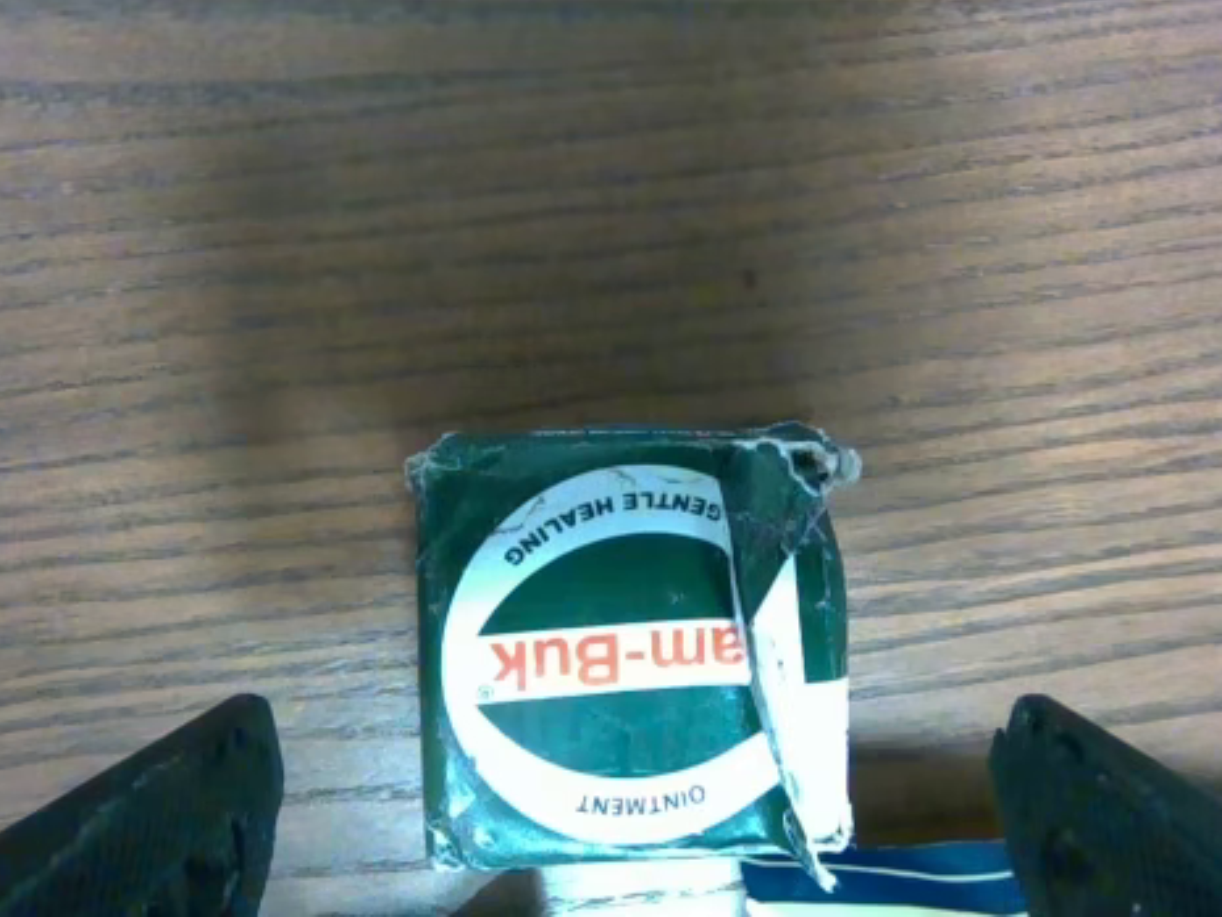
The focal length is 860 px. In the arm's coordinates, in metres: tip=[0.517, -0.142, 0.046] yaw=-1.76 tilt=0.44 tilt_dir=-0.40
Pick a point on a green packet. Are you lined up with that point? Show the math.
Green packet: at (634, 592)
Going straight down, the gripper lands at: (607, 683)
Gap right in the image: about 0.004 m
Gap up in the image: about 0.013 m
Image right, in the arm's axes = (cos(yaw), sin(yaw)) = (cos(-1.76), sin(-1.76)) = (-0.188, -0.982)
Image up, in the arm's axes = (-sin(yaw), cos(yaw)) = (0.982, -0.188)
Move = gap right * image right + gap up * image up = 0.004 * (-0.188, -0.982) + 0.013 * (0.982, -0.188) = (0.012, -0.006) m
Goal = tip + move = (0.517, -0.142) + (0.012, -0.006) = (0.529, -0.148) m
Distance to move = sqrt(0.012^2 + (-0.006)^2) = 0.013 m
Lined up (within 0.02 m)? 0.013 < 0.02, so yes
